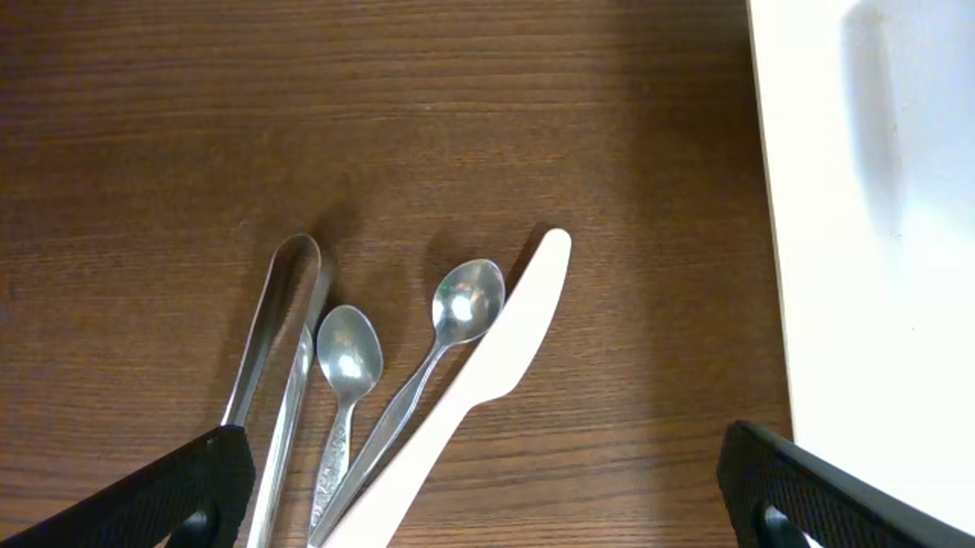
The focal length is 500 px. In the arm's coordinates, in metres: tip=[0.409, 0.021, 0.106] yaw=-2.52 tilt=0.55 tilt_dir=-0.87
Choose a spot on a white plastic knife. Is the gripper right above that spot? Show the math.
White plastic knife: at (503, 343)
Going straight down, the gripper lands at: (498, 381)
Error right in the picture ≈ 0.002 m
Error up in the picture ≈ 0.017 m
Picture right, in the arm's axes = (cos(yaw), sin(yaw)) = (cos(-2.52), sin(-2.52)) = (-0.813, -0.582)
Picture up, in the arm's axes = (-sin(yaw), cos(yaw)) = (0.582, -0.813)
Move = error right × picture right + error up × picture up = 0.002 × (-0.813, -0.582) + 0.017 × (0.582, -0.813) = (0.008, -0.015) m
Goal = tip + move = (0.409, 0.021) + (0.008, -0.015) = (0.417, 0.006) m
Length of the move = √(0.008² + (-0.015)²) = 0.017 m
Lined up (within 0.02 m)? 0.017 < 0.02, so yes
